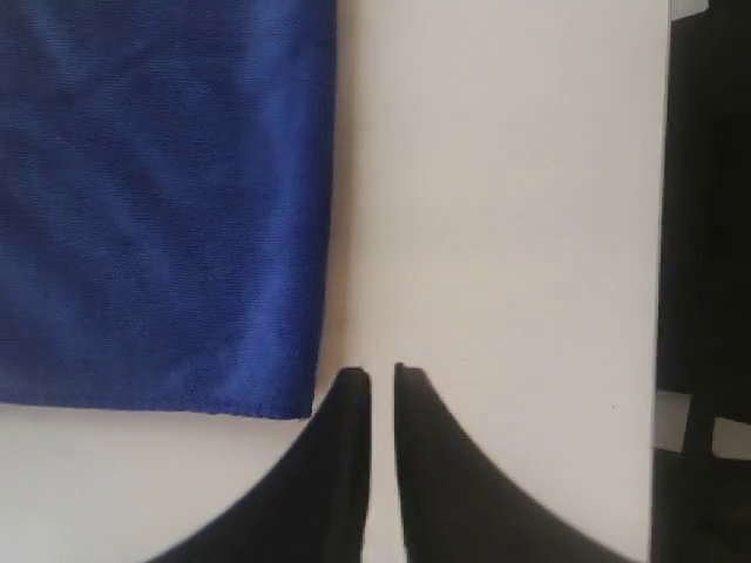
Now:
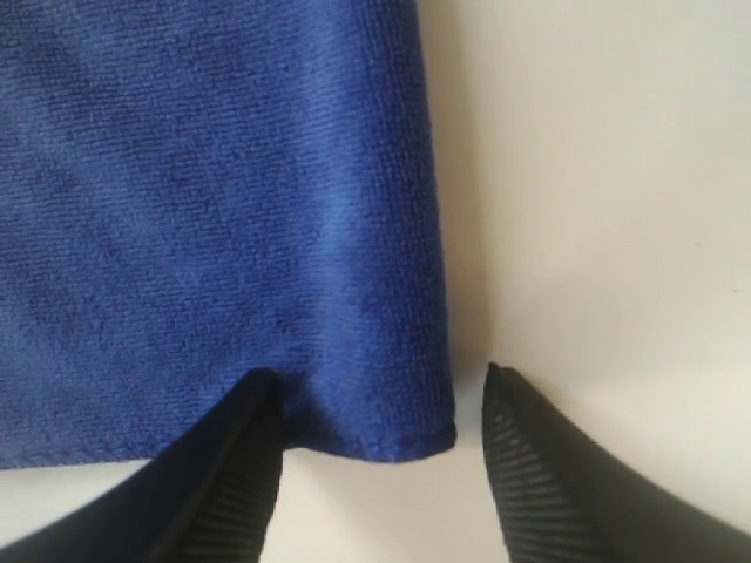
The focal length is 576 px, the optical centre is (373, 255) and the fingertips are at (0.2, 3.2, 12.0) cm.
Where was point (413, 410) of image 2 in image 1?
[294, 392]
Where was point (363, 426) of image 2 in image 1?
[264, 397]
